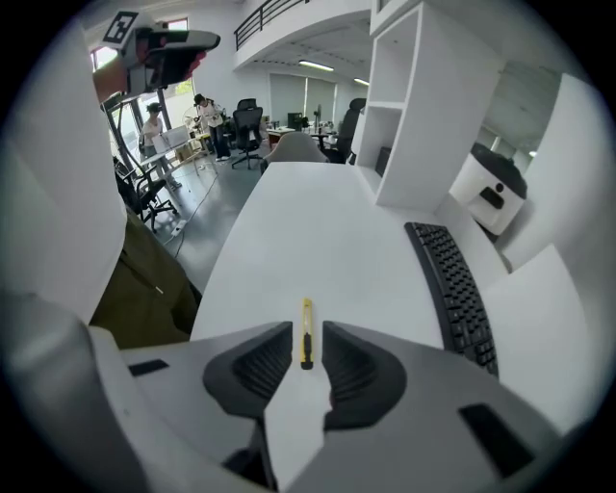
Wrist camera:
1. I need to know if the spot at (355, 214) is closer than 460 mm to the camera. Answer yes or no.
yes
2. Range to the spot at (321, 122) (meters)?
4.790 m
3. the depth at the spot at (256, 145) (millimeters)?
2041 mm
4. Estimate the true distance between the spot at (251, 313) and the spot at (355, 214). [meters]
0.314 m
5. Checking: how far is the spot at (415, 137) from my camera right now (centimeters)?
22.9 cm
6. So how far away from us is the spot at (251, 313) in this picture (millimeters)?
202 mm
